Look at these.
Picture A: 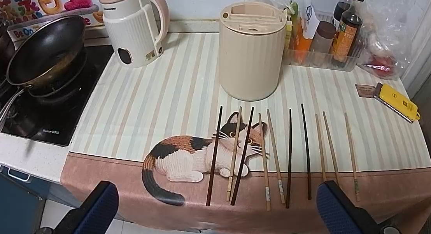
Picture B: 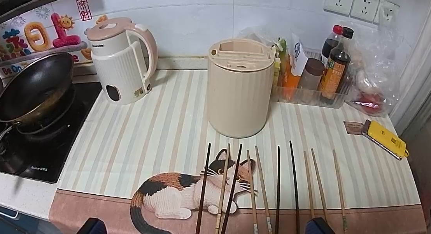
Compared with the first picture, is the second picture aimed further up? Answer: yes
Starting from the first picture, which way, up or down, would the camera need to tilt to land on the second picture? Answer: up
